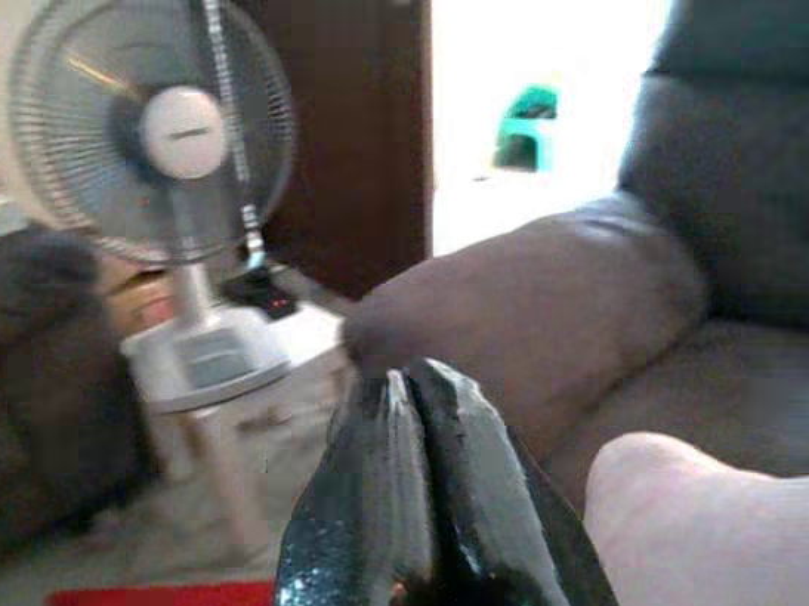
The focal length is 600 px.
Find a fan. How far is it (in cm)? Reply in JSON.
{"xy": [153, 117], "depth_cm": 65.1}
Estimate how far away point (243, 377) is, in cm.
86.2
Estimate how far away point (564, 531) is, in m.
0.064
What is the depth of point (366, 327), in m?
0.657
